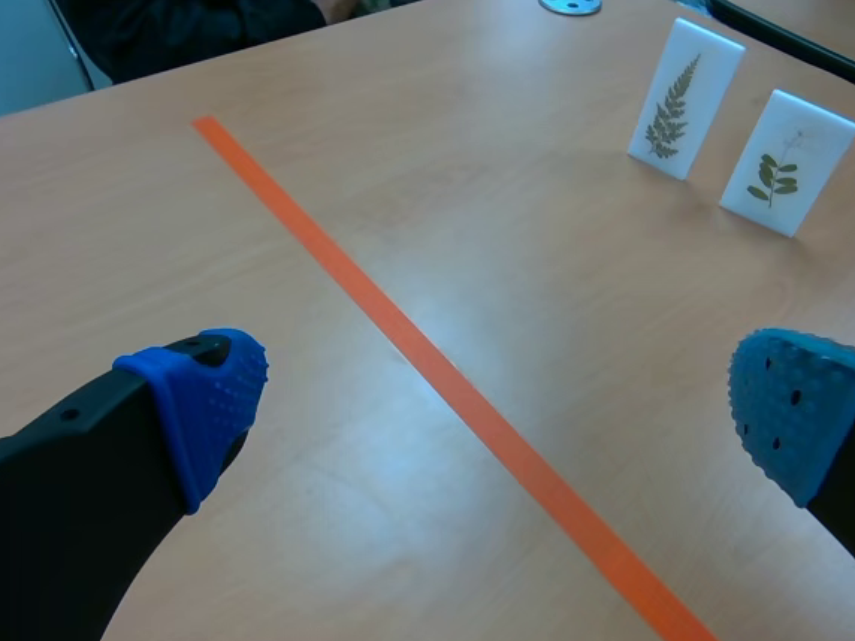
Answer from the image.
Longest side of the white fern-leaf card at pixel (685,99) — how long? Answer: 11.1 cm
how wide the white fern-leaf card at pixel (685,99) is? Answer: 5.5 cm
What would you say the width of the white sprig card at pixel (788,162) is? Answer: 6.2 cm
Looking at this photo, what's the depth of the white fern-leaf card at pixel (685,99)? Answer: 45.5 cm
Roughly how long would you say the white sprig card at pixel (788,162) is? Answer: 9.3 cm
